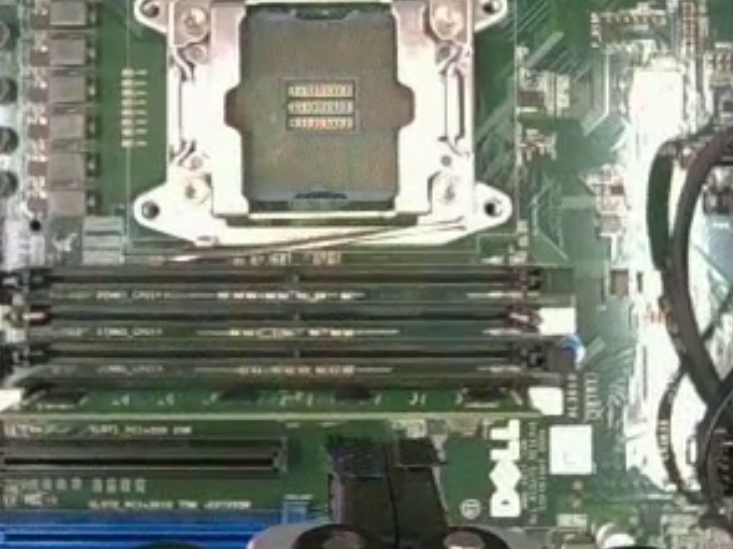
The direct distance between the spot at pixel (68, 202) and the empty processor socket at (316, 113) works out to 2.8 inches.
The motherboard at (619, 93) sits 10.6 inches from the camera.
The motherboard at (619, 93) and the spot at pixel (16, 127) sit about 6.6 inches from each other.
The spot at pixel (311, 207) appears at a camera distance of 10.6 inches.
As far as I can tell, the empty processor socket at (316, 113) is 10.5 inches from the camera.
